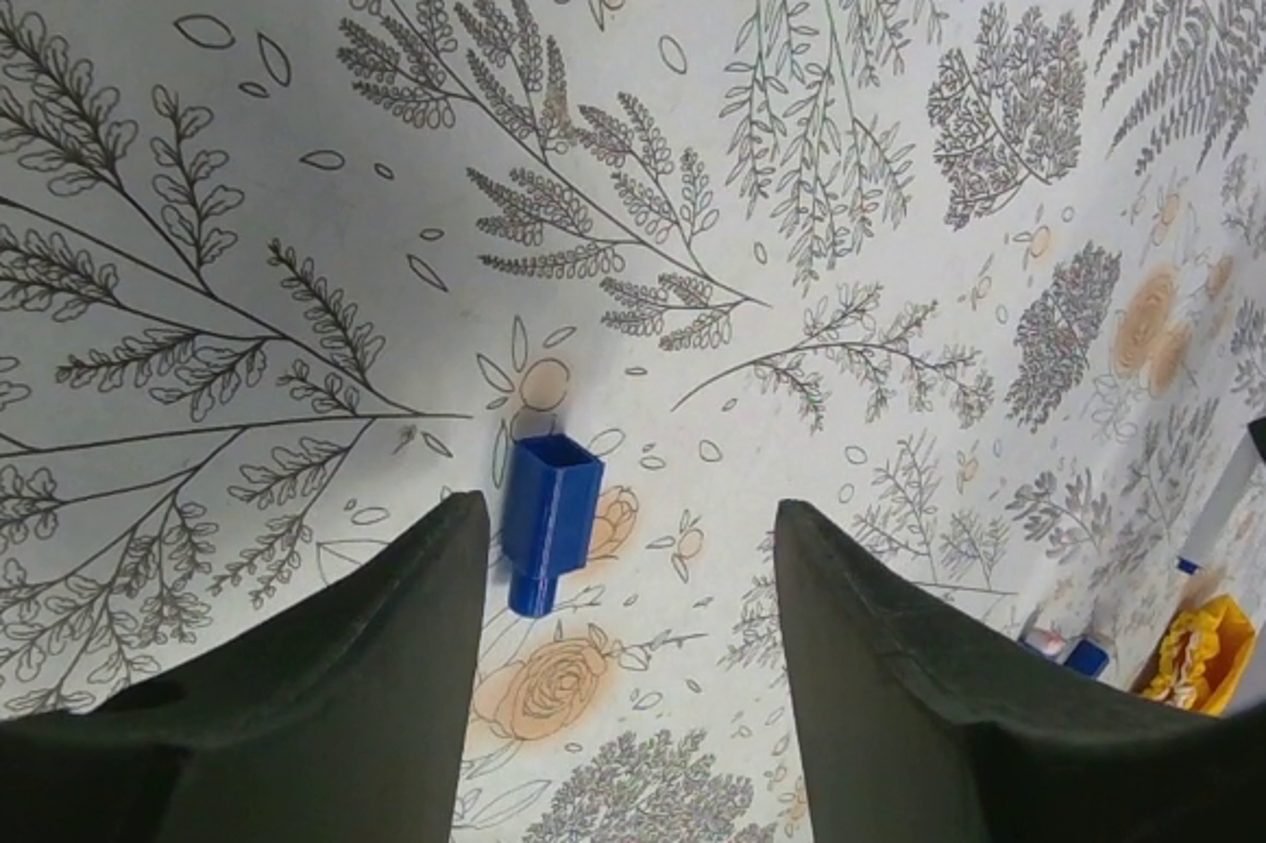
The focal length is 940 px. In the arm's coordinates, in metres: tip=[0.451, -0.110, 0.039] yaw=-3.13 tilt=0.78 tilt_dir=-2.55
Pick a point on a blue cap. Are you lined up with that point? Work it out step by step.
Blue cap: pixel (552, 497)
Spot straight below the gripper: (557, 462)
Offset right in the image ≈ -0.002 m
Offset up in the image ≈ -0.006 m
Image right, in the arm's axes = (cos(yaw), sin(yaw)) = (cos(-3.13), sin(-3.13)) = (-1.000, -0.012)
Image up, in the arm's axes = (-sin(yaw), cos(yaw)) = (0.012, -1.000)
Move = offset right × image right + offset up × image up = -0.002 × (-1.000, -0.012) + (-0.006) × (0.012, -1.000) = (0.002, 0.006) m
New position = tip + move = (0.451, -0.110) + (0.002, 0.006) = (0.453, -0.104) m
Distance to move = √(0.002² + 0.006²) = 0.006 m
Lined up (within 0.02 m)? 0.006 < 0.02, so yes
